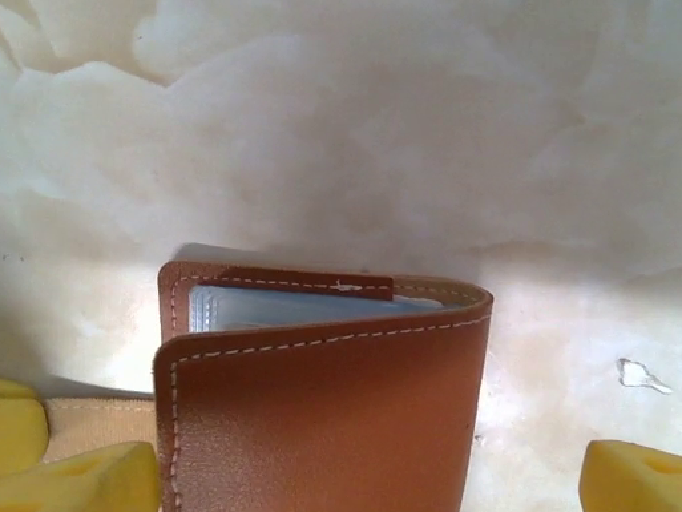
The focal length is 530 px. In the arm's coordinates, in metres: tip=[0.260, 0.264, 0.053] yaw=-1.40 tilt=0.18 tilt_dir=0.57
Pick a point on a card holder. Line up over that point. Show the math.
Card holder: at (330, 384)
Spot straight below the gripper: (375, 428)
Offset right in the image ≈ -0.008 m
Offset up in the image ≈ 0.012 m
Image right, in the arm's axes = (cos(yaw), sin(yaw)) = (cos(-1.40), sin(-1.40)) = (0.170, -0.985)
Image up, in the arm's axes = (-sin(yaw), cos(yaw)) = (0.985, 0.170)
Move = offset right * image right + offset up * image up = -0.008 * (0.170, -0.985) + 0.012 * (0.985, 0.170) = (0.010, 0.010) m
Target = tip + move = (0.260, 0.264) + (0.010, 0.010) = (0.270, 0.274) m
Length of the move = sqrt(0.010^2 + 0.010^2) = 0.014 m
Lined up before moving (within 0.02 m)? 0.014 < 0.02, so yes
